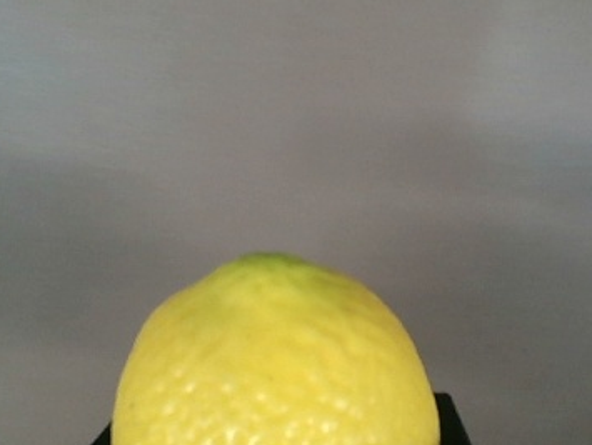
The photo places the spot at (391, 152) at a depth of 31 centimetres.
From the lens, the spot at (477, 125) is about 30 centimetres away.
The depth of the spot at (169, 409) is 12 centimetres.
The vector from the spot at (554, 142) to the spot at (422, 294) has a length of 10 centimetres.
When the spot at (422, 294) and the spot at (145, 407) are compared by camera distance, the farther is the spot at (422, 294).
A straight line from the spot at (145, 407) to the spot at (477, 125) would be 23 centimetres long.
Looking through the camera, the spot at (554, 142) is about 31 centimetres away.
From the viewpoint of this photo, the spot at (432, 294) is 32 centimetres away.
